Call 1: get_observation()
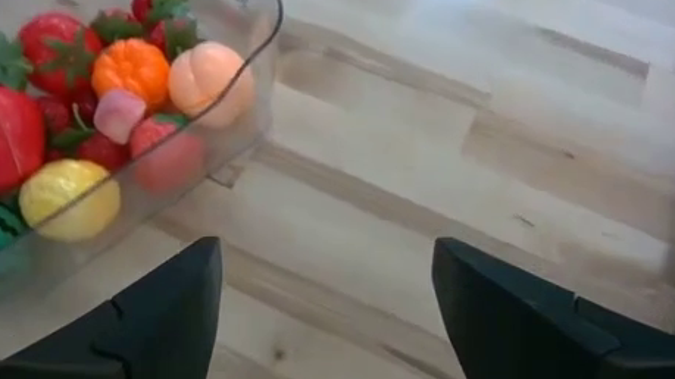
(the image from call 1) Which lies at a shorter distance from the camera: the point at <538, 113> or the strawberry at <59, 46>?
The strawberry at <59, 46>.
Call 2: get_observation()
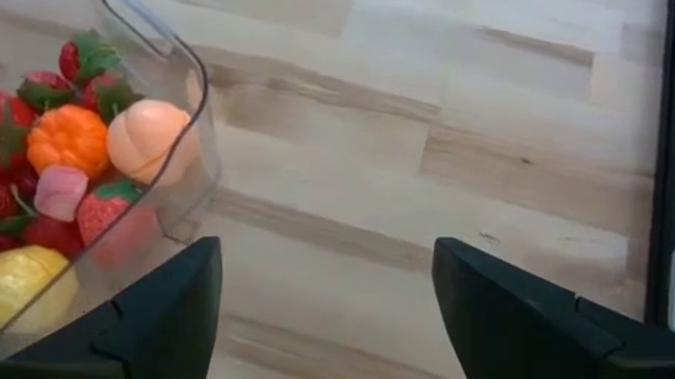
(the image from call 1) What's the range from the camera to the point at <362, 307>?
Depth: 11.5 in.
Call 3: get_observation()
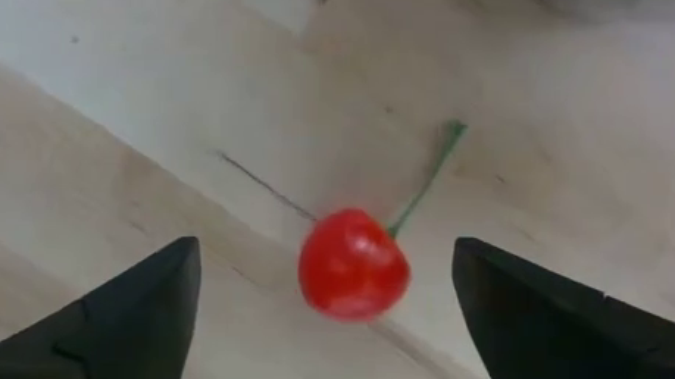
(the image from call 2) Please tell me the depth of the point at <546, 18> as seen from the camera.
Close to 14.6 in.
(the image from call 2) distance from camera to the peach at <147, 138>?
The depth is 10.8 in.
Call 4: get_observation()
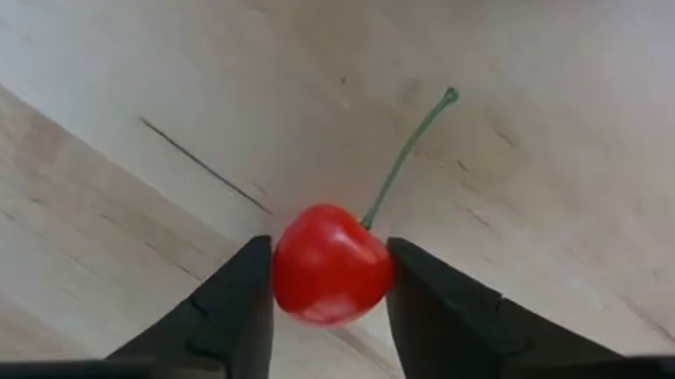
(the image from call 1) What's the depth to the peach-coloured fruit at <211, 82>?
Around 11.3 in.
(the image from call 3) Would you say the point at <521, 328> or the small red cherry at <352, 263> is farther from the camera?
The small red cherry at <352, 263> is more distant.
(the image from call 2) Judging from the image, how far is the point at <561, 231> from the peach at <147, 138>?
roughly 10.4 in
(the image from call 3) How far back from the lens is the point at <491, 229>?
Its depth is about 5.0 in.
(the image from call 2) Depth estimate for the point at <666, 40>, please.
About 14.4 in from the camera.
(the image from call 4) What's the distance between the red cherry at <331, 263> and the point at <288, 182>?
Around 0.9 in, point to point.
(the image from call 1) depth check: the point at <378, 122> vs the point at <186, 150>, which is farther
My answer is the point at <378, 122>.
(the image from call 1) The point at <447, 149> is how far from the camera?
13.1 in, roughly.
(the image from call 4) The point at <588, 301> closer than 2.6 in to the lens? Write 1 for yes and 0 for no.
0
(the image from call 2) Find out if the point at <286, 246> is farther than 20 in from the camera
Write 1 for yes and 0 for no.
0
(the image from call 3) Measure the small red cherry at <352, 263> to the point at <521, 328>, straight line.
Around 1.4 in, point to point.
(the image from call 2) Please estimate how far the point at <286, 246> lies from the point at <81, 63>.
Somewhere around 7.2 in.
